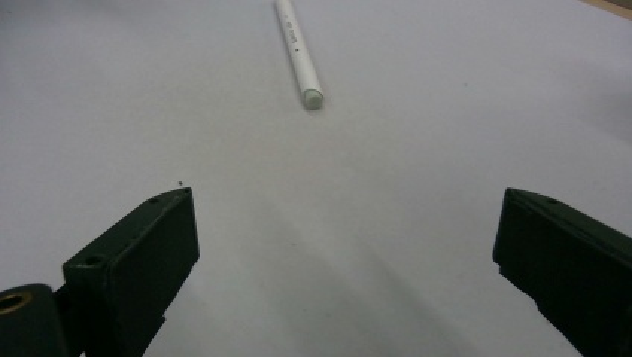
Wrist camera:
greater camera distance (the point at (482, 195), the point at (453, 325)): the point at (482, 195)
nearest to cam (the point at (160, 211)|the point at (172, 37)): the point at (160, 211)
viewer distance to the point at (309, 278): 5.2 inches
farther one between the point at (190, 17) and the point at (538, 125): the point at (190, 17)
